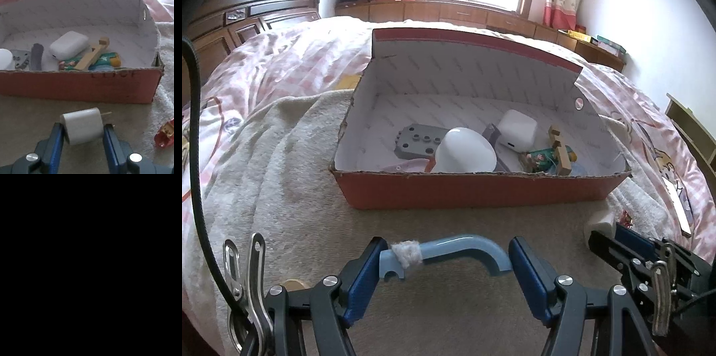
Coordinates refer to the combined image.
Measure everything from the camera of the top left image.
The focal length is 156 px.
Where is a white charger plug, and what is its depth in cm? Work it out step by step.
Pixel: (83, 129)
Edge pixels: (65, 130), (102, 122)
Size in pixels = sqrt((102 - 65)^2 + (130 - 122)^2) = 38 px
Real size: about 2.8 cm
Distance from the camera = focal length * real size / size in pixels = 156 * 2.8 / 38 = 11.5 cm
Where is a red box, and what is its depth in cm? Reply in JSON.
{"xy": [62, 87], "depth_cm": 15.2}
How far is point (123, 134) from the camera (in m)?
0.141
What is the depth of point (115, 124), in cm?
14.9
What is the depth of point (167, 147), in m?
0.123
